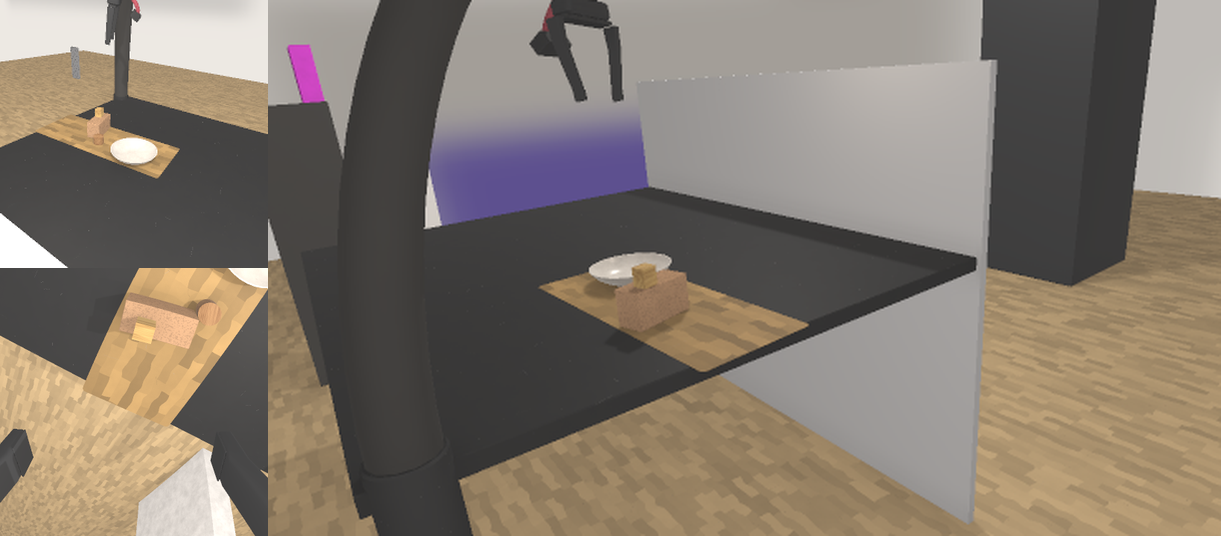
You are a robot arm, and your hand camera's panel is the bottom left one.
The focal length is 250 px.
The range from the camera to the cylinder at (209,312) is 387 millimeters.
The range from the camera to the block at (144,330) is 347 millimeters.
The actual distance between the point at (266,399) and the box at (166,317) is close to 317 millimeters.
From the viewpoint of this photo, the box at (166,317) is 365 millimeters away.
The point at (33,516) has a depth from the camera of 2397 millimeters.
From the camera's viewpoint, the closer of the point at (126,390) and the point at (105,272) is the point at (105,272).
